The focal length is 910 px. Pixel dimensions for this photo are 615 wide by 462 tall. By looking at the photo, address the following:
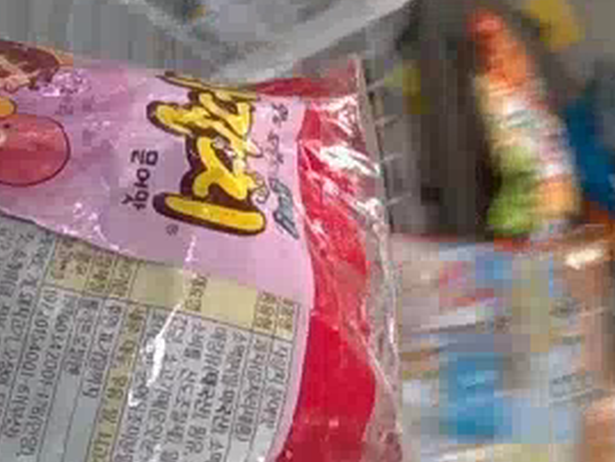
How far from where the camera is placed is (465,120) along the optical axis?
138.8 centimetres

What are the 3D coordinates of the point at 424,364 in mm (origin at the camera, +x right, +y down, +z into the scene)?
(47, 54, 379)

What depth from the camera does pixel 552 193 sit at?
141.3cm

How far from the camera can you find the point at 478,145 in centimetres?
138.6

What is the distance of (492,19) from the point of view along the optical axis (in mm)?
1655

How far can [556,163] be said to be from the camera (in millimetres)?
1504

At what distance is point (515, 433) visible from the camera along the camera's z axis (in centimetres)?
36.6

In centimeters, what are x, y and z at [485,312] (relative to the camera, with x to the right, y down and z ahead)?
(7.4, 3.3, 39.1)

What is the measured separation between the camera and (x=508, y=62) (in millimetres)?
1533

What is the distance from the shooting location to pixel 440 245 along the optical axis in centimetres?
40.9

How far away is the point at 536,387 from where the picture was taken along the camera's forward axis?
375mm

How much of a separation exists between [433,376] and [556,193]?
112.7cm

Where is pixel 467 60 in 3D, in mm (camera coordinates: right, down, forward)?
(263, -284, 1501)
